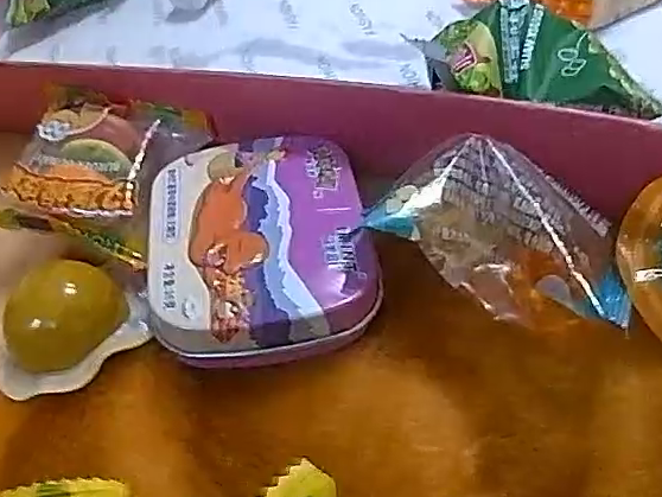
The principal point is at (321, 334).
[request] Output the position of the green jelly ball relative to the camera: x, y, z in m, axes x right, y down, z forward.
[reply] [-0.057, -0.005, 0.150]
